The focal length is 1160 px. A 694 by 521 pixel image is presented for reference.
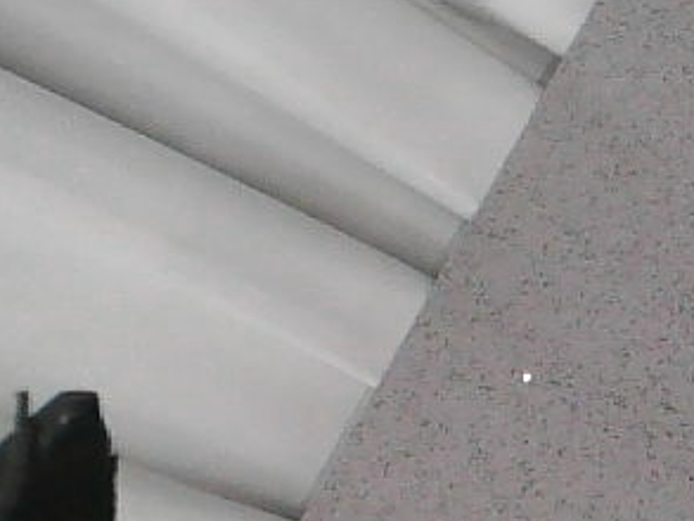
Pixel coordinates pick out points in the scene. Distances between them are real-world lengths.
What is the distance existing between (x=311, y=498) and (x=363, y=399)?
2.47 inches

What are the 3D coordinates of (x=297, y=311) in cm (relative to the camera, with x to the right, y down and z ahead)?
(-2.6, 2.6, 61.7)

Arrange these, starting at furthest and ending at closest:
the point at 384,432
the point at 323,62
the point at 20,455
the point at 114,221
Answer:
1. the point at 384,432
2. the point at 323,62
3. the point at 114,221
4. the point at 20,455

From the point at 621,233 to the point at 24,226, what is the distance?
288mm

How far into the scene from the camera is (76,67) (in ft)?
1.815

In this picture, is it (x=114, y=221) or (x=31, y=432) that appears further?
(x=114, y=221)

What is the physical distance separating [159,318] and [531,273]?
0.194 meters

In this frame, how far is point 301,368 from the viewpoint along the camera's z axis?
641 mm

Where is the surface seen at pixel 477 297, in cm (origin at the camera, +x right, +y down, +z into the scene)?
(7.2, 2.0, 64.2)

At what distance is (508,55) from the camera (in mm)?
678

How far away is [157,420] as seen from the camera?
2.054 ft

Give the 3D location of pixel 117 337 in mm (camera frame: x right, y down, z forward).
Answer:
(-111, 37, 585)

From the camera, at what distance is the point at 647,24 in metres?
0.636

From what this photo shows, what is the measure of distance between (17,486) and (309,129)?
52.1cm

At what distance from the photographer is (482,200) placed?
2.206 feet

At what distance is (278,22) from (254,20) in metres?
0.014

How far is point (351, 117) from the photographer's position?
1.980ft

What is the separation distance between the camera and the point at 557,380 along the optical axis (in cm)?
58.0

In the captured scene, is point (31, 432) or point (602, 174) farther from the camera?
point (602, 174)

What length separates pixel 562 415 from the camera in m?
0.568

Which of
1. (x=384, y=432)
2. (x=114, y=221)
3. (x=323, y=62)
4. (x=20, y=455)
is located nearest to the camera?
(x=20, y=455)

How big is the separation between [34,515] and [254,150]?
20.44 inches
